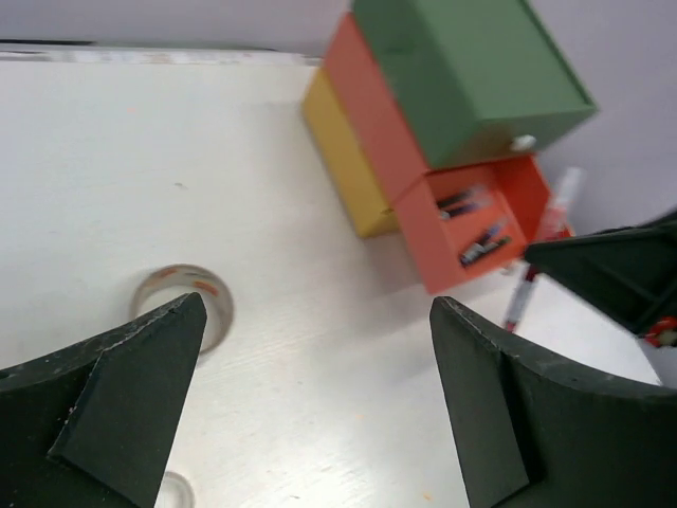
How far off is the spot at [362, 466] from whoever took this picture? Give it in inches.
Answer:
15.8 inches from the camera.
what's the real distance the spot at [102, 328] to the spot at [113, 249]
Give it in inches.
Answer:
Just about 3.0 inches.
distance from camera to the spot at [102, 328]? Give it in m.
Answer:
Roughly 0.359 metres from the viewpoint.
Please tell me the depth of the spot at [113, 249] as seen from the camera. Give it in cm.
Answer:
The spot at [113, 249] sits about 39.0 centimetres away.
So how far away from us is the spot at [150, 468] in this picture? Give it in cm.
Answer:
10.8 centimetres.
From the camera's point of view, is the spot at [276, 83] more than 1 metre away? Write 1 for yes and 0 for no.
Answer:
0
